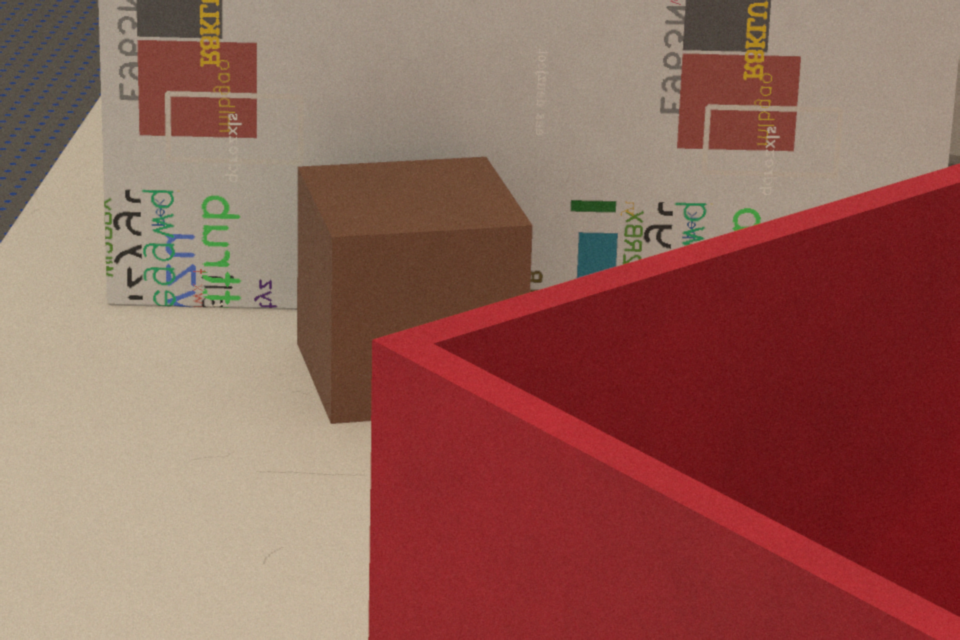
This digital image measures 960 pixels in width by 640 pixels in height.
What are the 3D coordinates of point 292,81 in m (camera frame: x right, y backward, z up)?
(-0.043, -0.632, 0.054)

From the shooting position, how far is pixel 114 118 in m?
0.64

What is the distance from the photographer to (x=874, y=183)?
25.29 inches

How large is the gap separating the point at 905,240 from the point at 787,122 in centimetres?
24.3

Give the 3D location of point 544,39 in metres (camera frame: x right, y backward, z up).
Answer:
(0.015, -0.628, 0.063)

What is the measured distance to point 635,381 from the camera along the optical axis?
36.8 cm

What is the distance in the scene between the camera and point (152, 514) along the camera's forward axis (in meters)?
0.56

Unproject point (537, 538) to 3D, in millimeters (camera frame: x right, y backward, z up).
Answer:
(7, -326, -26)

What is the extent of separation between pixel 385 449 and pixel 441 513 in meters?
0.01

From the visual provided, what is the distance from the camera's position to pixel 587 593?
0.32m

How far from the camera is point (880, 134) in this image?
638 millimetres

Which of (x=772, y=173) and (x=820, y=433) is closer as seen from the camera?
(x=820, y=433)

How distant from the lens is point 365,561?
0.54m

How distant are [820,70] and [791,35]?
0.036 feet

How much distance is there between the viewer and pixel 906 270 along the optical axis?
39.8cm

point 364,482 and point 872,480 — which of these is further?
point 364,482

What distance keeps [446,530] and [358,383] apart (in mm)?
257

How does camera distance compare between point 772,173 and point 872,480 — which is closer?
point 872,480

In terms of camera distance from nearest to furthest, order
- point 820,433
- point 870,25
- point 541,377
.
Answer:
point 541,377 → point 820,433 → point 870,25

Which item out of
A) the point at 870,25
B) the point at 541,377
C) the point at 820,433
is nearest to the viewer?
the point at 541,377

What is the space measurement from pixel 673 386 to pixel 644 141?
0.884 ft

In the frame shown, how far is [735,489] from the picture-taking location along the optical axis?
1.277 feet

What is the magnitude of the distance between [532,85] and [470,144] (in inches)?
0.79
